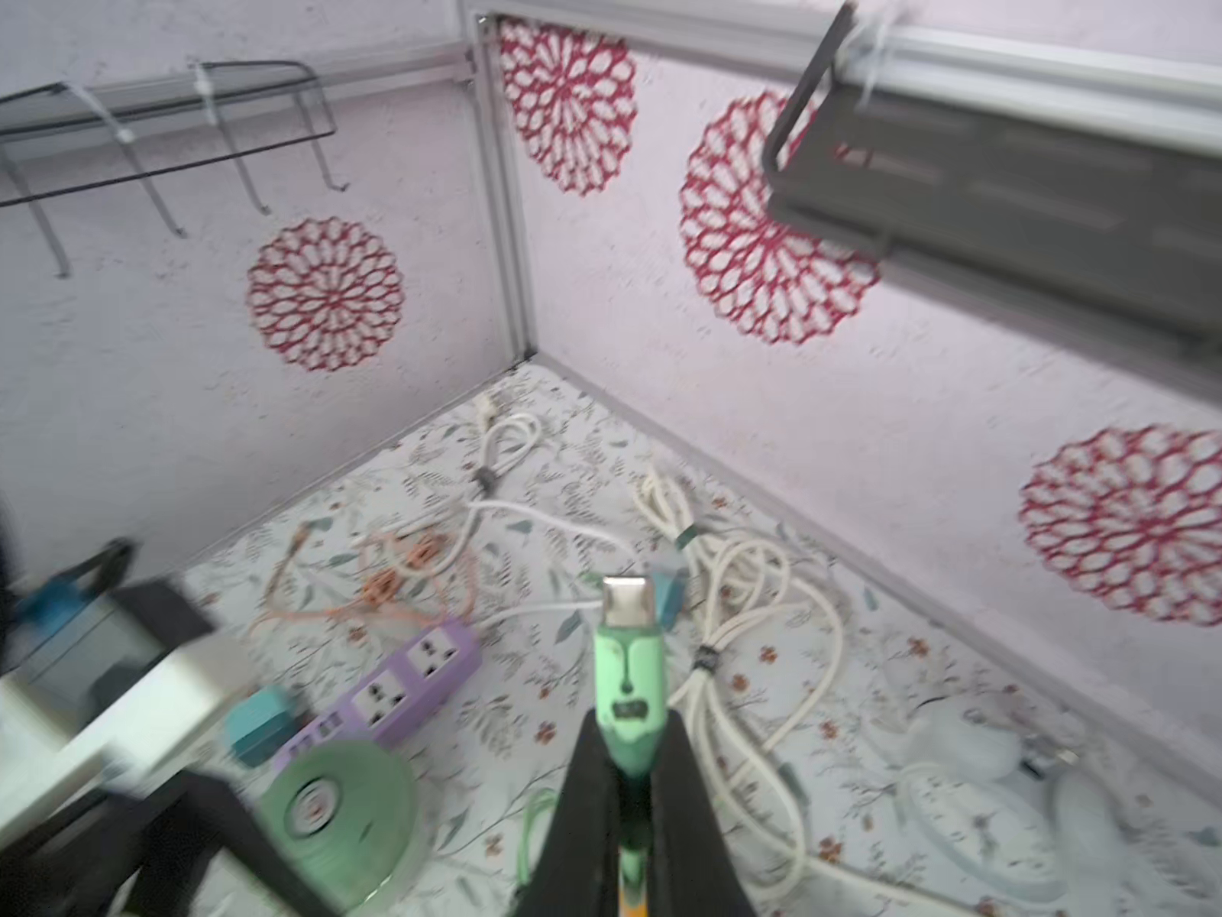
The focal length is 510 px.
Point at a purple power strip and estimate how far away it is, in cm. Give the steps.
Pixel: (382, 711)
Edges: (359, 685), (404, 738)
Size in the image = √((404 - 359)² + (738 - 685)²) = 70 px
True size ≈ 5.7 cm
Distance = focal length × true size / size in the image = 510 × 5.7 / 70 = 41.5 cm
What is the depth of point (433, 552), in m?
0.557
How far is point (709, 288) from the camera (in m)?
0.554
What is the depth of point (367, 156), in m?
0.558
